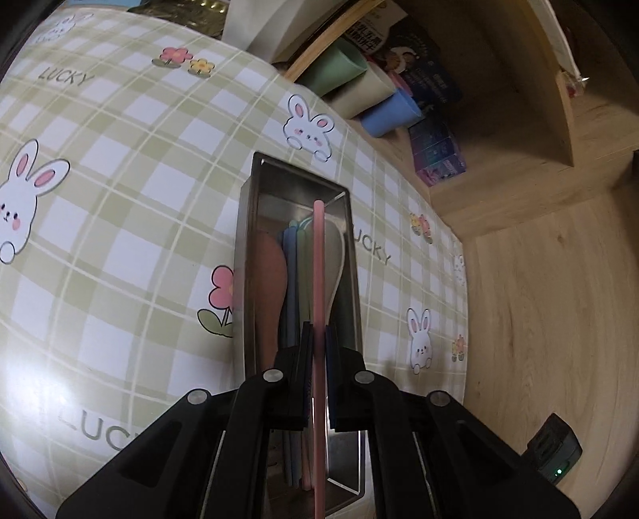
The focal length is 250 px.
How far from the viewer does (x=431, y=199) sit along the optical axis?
528 millimetres

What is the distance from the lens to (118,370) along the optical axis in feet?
0.345

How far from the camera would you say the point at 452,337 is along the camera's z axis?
15.64 inches

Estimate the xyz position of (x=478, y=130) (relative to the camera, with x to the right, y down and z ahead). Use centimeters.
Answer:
(40.7, -34.3, 45.3)

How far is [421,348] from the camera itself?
317 mm

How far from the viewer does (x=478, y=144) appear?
448 millimetres

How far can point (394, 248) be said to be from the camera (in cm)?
32.3

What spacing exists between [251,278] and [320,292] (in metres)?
0.041

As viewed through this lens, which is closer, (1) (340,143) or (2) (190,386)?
(2) (190,386)

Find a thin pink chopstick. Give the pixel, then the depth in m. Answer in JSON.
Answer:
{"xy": [317, 259], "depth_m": 0.148}

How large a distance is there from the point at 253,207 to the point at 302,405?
0.122 meters

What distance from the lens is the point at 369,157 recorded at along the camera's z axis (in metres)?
0.347

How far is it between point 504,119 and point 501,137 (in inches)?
2.72

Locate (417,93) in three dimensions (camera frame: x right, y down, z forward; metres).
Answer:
(0.251, -0.431, 0.466)

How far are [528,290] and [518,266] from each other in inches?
2.37

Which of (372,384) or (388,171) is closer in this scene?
(372,384)

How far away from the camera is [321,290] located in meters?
0.140

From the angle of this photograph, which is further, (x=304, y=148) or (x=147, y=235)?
(x=304, y=148)

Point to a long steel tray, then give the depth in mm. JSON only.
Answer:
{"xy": [246, 248], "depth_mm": 142}

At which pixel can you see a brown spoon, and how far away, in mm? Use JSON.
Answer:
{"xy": [266, 280], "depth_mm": 165}
